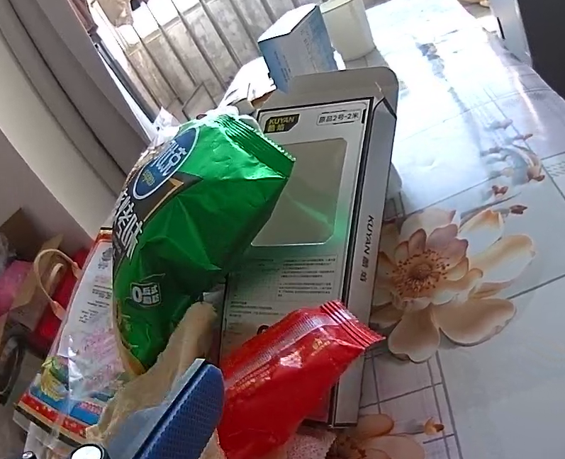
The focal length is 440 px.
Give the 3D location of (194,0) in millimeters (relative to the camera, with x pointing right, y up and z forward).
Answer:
(-562, 1245, 2156)

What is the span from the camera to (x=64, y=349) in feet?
1.335

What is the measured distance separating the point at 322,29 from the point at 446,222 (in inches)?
8.10

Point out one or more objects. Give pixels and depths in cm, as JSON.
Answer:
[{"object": "red snack wrapper", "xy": [288, 380], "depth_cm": 16.8}, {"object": "tabletop", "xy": [533, 345], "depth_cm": 17.5}, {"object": "flat grey carton", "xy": [314, 234], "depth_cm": 23.2}]

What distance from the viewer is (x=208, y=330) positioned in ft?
0.778

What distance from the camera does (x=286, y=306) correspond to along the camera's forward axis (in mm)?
223

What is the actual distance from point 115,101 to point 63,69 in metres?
0.233

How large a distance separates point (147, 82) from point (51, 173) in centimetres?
144.7

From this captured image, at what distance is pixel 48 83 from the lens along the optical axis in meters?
1.274

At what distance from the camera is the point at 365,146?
237mm

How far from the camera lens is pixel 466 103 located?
1.145 feet

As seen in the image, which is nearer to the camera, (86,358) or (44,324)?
(86,358)

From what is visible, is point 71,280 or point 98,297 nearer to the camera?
point 98,297

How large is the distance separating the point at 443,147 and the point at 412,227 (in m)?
0.085

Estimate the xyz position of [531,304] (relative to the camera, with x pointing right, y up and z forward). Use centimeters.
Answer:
(12.4, -3.8, 19.1)

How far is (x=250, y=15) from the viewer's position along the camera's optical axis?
86.27 inches

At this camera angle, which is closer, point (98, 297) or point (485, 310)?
point (485, 310)

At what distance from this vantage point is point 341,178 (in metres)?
0.237
